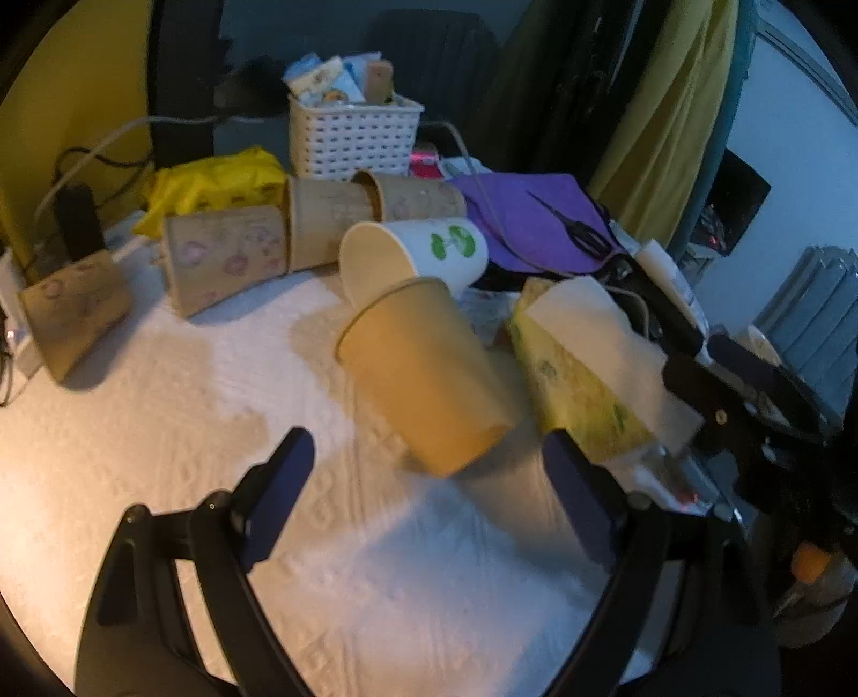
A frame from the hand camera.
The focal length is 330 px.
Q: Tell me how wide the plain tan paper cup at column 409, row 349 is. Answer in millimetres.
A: about 56 mm
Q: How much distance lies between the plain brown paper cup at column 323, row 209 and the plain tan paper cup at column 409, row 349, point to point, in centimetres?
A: about 12.1 cm
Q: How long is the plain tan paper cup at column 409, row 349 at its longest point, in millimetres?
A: about 80 mm
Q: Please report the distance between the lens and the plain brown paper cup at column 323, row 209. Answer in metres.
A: about 0.192 m
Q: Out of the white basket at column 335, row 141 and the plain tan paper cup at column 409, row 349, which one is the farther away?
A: the white basket
